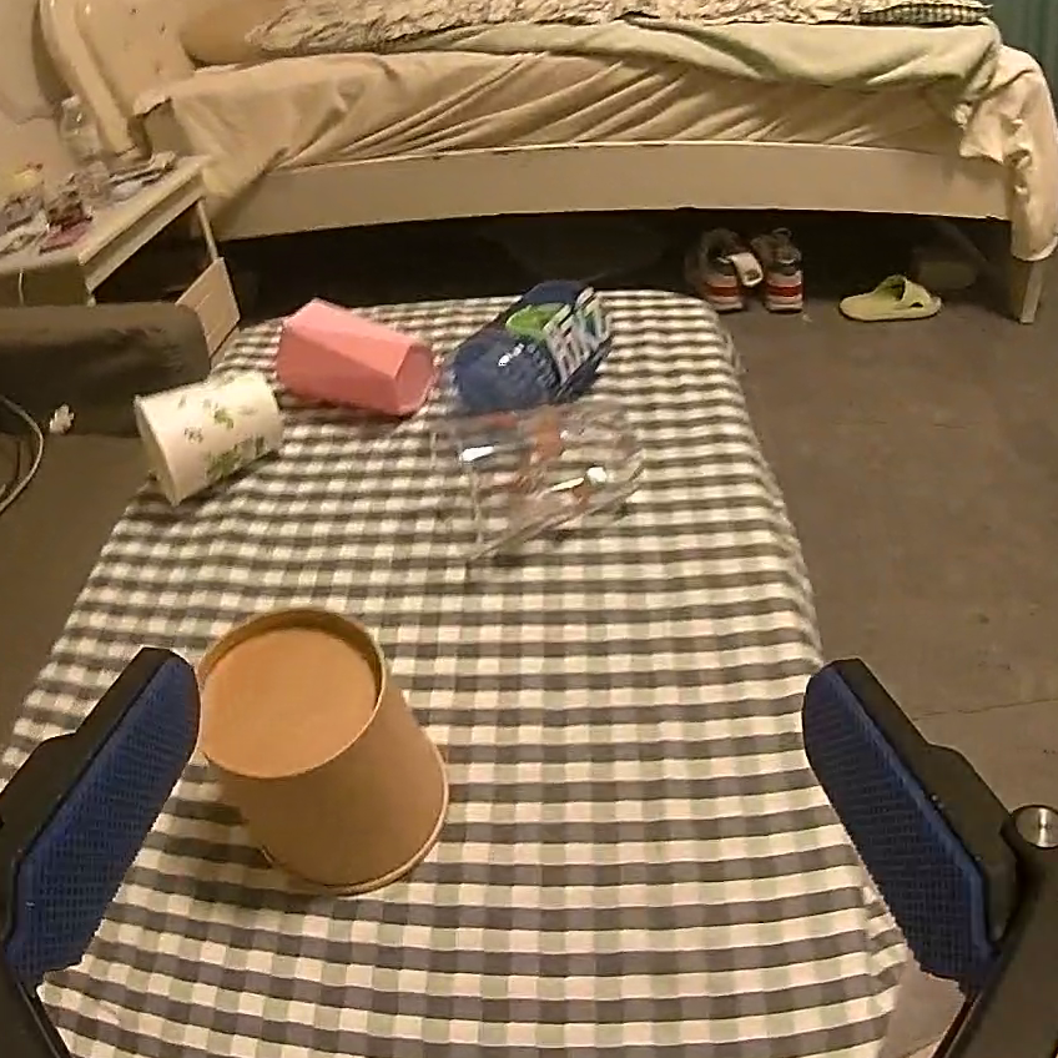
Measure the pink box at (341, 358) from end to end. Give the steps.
True size: about 10.5 cm
Endpoints: (281, 338), (428, 387)
Apparent size = sqrt((428 - 281)^2 + (387 - 338)^2) = 155 px
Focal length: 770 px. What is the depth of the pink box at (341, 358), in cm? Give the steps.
Distance from the camera = focal length * true size / apparent size = 770 * 10.5 / 155 = 52.2 cm
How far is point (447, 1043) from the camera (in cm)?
20.8
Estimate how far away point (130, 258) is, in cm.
131.0
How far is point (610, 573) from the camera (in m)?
0.382
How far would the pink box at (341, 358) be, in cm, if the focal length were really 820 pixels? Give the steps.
Distance from the camera = focal length * true size / apparent size = 820 * 10.5 / 155 = 55.5 cm
